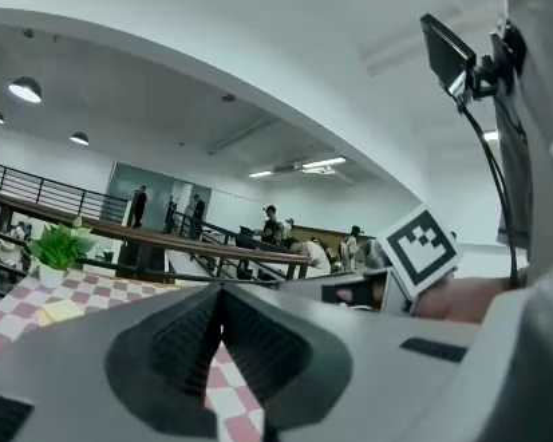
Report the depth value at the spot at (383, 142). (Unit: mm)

2508

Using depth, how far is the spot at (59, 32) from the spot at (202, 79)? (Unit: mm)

1143

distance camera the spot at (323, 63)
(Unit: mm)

1760

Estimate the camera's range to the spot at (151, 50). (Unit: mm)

836

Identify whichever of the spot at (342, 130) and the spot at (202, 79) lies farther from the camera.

spot at (342, 130)

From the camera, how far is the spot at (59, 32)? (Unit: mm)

445

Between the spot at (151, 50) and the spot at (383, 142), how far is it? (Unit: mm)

2759

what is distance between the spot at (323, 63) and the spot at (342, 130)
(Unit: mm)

738

